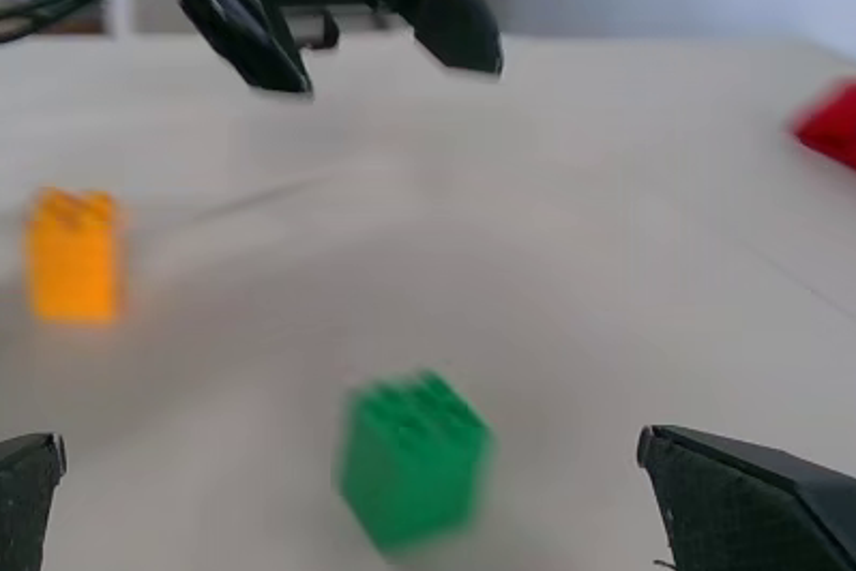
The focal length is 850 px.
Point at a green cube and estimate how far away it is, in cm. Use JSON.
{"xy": [412, 462], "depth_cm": 23.0}
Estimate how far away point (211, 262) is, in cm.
36.8
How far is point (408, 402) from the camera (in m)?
0.245
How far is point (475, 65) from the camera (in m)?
0.362
